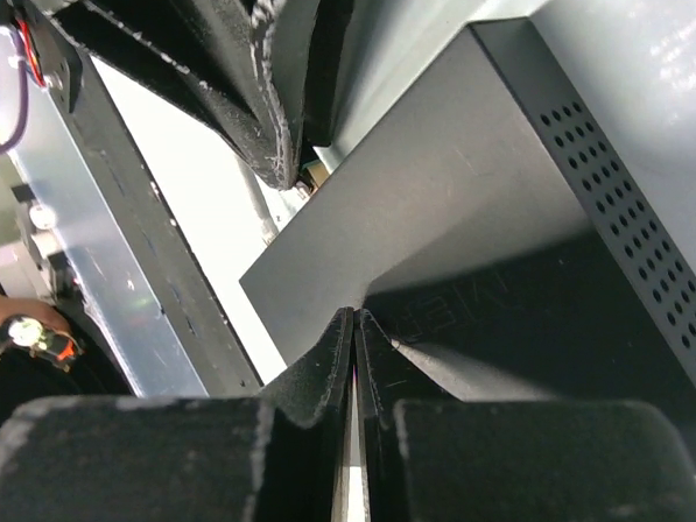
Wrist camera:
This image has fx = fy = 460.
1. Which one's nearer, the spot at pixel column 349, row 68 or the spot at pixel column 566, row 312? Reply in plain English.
The spot at pixel column 566, row 312 is in front.
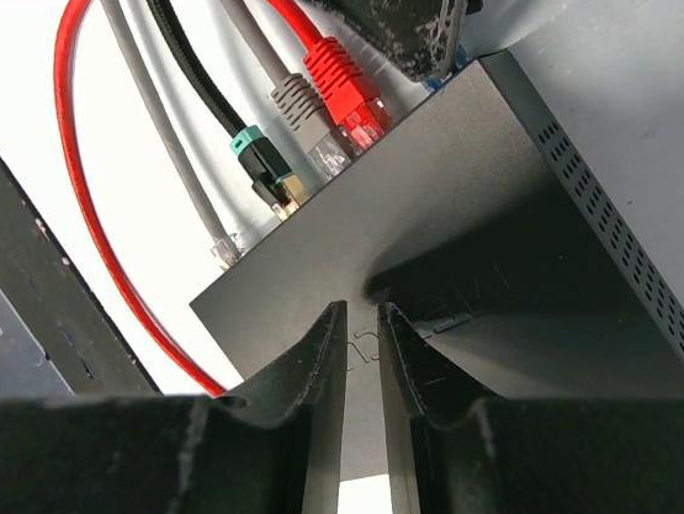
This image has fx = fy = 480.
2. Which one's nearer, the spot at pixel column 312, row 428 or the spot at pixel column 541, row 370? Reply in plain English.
The spot at pixel column 312, row 428 is in front.
